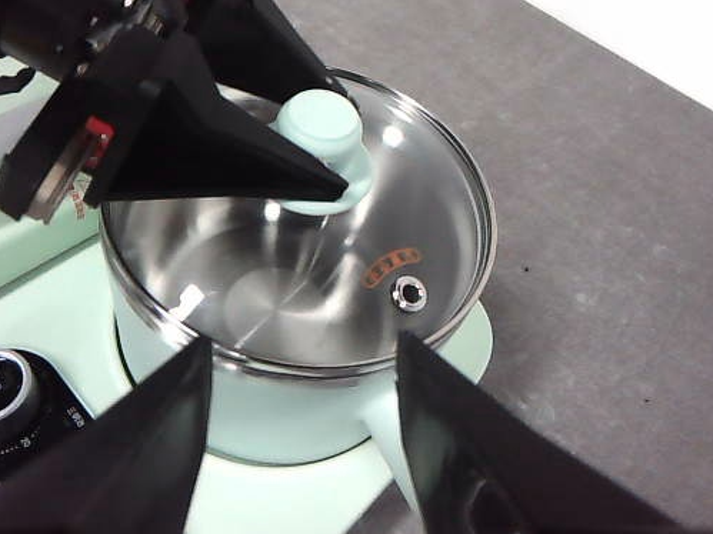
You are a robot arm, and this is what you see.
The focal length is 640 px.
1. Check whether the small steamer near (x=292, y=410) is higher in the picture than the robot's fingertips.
No.
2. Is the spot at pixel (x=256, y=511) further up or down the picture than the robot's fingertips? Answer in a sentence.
The spot at pixel (x=256, y=511) is further down in the picture.
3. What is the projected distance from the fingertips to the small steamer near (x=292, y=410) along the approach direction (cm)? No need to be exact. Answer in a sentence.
The approach-axis offset between the TCP and the small steamer near (x=292, y=410) is 8 centimetres.
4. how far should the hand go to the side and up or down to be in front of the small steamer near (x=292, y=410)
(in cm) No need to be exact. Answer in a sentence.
The end effector points straight at the small steamer near (x=292, y=410) after shifting 0 centimetres to the left and 8 centimetres down.
